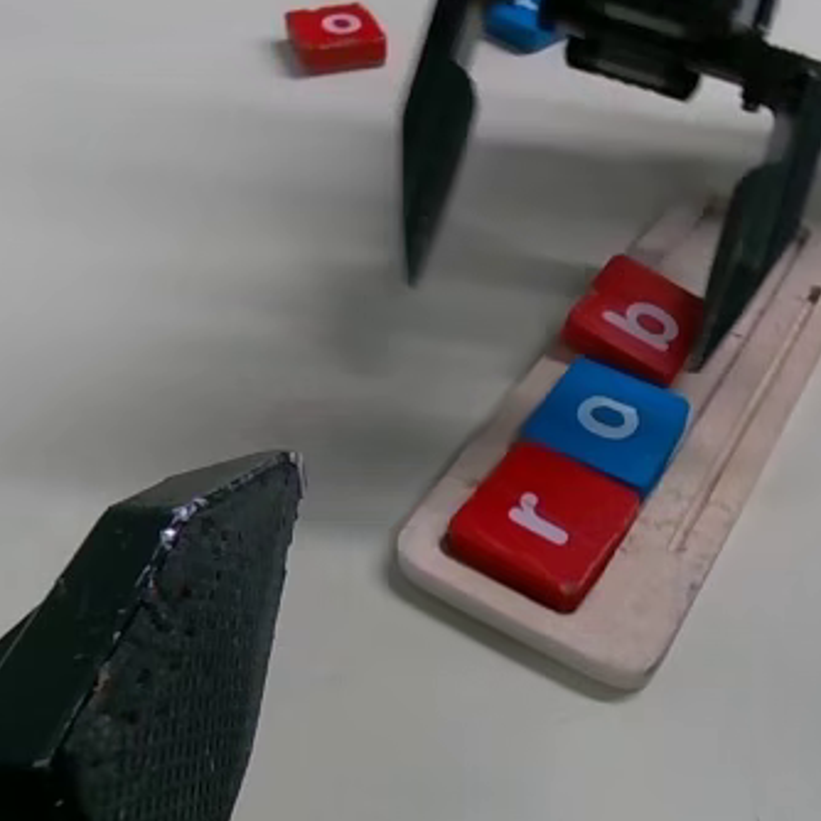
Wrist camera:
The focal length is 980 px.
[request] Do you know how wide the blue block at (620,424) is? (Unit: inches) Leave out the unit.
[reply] 1.2
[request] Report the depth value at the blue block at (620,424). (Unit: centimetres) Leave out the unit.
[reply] 22.5
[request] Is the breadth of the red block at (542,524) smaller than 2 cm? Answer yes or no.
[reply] No
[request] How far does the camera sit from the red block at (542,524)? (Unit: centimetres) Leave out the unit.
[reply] 20.4
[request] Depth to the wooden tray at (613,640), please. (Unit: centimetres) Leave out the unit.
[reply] 19.3
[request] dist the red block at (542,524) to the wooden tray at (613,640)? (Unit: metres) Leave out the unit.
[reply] 0.028
